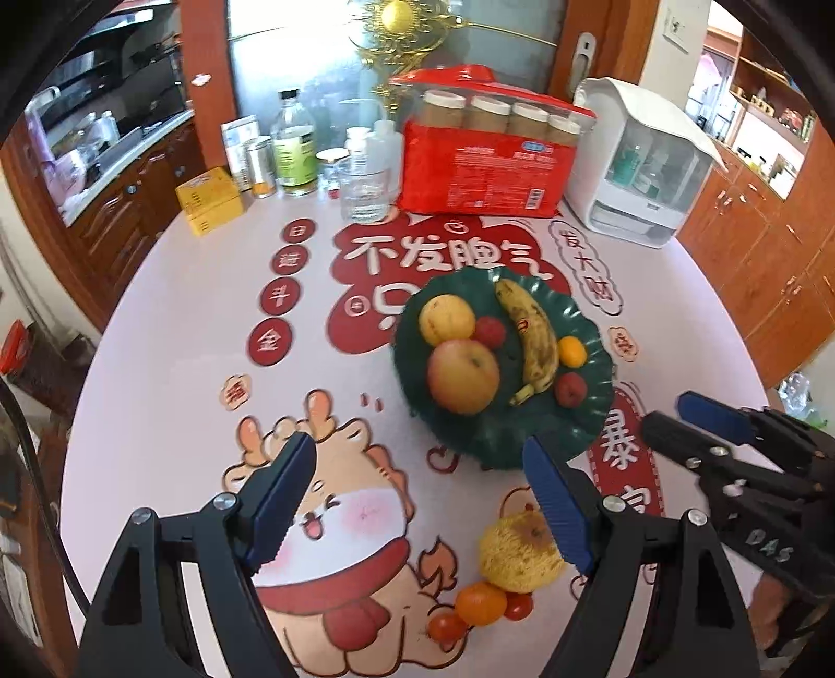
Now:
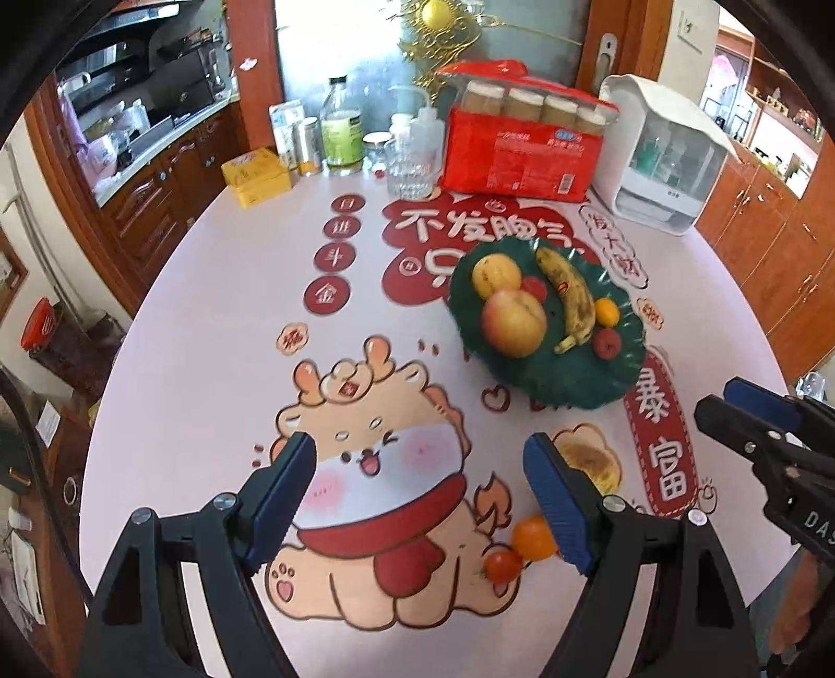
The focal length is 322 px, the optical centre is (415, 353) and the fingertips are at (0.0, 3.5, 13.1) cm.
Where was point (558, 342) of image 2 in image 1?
[514, 393]
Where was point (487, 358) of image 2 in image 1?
[431, 419]
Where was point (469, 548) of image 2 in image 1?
[414, 609]
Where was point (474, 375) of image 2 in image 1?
[419, 434]
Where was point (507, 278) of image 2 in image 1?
[457, 325]
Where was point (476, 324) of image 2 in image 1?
[421, 379]
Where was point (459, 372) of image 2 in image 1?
[404, 430]
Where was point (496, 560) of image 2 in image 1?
[440, 623]
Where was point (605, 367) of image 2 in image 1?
[566, 417]
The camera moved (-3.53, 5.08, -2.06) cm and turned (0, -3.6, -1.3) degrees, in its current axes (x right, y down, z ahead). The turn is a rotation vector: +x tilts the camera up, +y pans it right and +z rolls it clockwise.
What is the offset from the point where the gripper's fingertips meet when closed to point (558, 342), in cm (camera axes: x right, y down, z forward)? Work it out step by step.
In image 1: (514, 393)
Lens distortion: small
With the camera's turn undone = (514, 393) rotated by (0, 3.6, 1.3) degrees = (536, 396)
Shift in y = 396 - 342 = 54 px
Pixels from centre = 396 - 353 = 43 px
Depth = (focal length × move down - pixels from centre × move ahead) / shift = (322 × 5.08 - 43 × (-2.06)) / 54 = (1635.76 - (-88.58)) / 54 = 1724.34 / 54 = 31.9 cm
Right of the camera ≈ 15.2 cm
Down from the camera ≈ -1.2 cm
From the fingertips = (right, down, depth) - fingertips = (15.2, -1.2, 31.9) - (0.0, 3.5, 13.1) = (15.2, -4.7, 18.8) cm
Would closing now pinch that exact spot? no
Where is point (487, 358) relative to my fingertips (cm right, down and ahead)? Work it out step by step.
In image 1: (431, 419)
Lens distortion: small
With the camera's turn undone = (431, 419) rotated by (0, 3.6, 1.3) degrees = (450, 420)
Shift in y = 420 - 358 = 62 px
Pixels from centre = 420 - 353 = 67 px
Depth = (focal length × move down - pixels from centre × move ahead) / shift = (322 × 5.08 - 67 × (-2.06)) / 62 = (1635.76 - (-138.02)) / 62 = 1773.78 / 62 = 28.6 cm
Right of the camera = (x - centre x) × depth / focal length = (487 - 415) × 28.6 / 322 = 6.4 cm
Down from the camera = (y - centre y) × depth / focal length = (358 - 353) × 28.6 / 322 = 0.4 cm
From the fingertips = (right, down, depth) - fingertips = (6.4, 0.4, 28.6) - (0.0, 3.5, 13.1) = (6.4, -3.1, 15.5) cm
Would closing now pinch that exact spot? no
